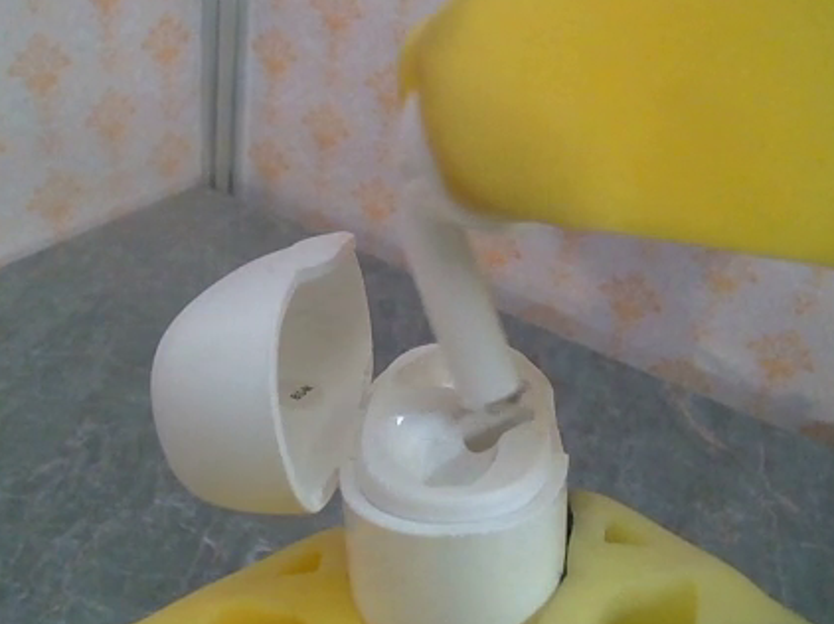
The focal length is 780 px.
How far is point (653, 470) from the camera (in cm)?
58.7
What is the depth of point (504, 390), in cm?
7.3
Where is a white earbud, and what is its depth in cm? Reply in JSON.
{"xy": [465, 305], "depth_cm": 7.0}
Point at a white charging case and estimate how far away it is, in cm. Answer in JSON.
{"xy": [453, 553], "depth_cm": 6.2}
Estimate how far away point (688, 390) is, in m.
0.684
